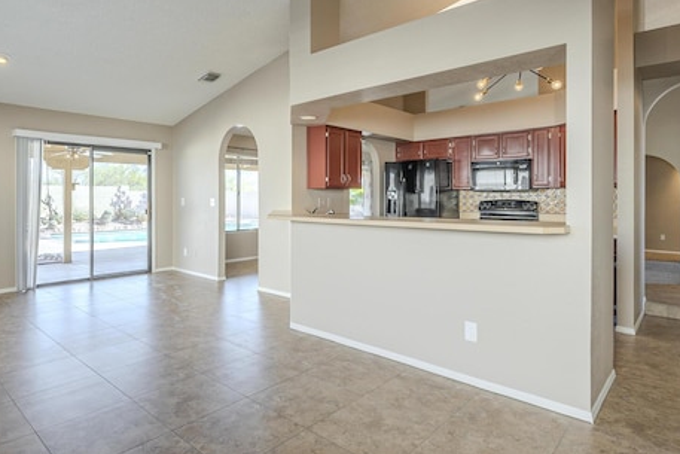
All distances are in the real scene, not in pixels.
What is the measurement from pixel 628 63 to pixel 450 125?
7.56 feet

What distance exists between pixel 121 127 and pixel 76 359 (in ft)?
13.8

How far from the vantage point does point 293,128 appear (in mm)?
4426

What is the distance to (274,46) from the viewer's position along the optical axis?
4.82 metres

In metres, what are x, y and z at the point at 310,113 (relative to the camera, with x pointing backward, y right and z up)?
(-4.12, -0.32, 1.17)

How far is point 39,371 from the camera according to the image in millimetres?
2982

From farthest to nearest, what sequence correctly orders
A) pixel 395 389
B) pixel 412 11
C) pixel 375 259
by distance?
pixel 412 11, pixel 375 259, pixel 395 389

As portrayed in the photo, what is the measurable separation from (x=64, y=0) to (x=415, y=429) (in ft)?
13.9

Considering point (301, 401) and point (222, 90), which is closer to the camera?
point (301, 401)

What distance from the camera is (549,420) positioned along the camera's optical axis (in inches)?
103

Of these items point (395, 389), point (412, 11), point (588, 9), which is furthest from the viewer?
point (412, 11)

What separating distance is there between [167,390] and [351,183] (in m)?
3.19

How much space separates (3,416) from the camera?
93.1 inches

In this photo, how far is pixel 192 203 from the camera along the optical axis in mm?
6575

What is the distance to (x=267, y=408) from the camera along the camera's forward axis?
2591 millimetres

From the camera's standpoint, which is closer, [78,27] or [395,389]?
[395,389]

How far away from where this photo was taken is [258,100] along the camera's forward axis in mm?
5460

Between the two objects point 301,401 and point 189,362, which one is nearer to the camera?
point 301,401

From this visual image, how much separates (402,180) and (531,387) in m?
4.03

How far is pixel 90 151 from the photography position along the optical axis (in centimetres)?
588

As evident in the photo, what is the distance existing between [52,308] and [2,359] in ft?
5.17

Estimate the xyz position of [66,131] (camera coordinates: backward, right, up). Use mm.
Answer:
(-5525, -3994, 1388)

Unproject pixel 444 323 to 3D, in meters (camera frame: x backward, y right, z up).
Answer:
(-3.14, 0.74, -0.69)
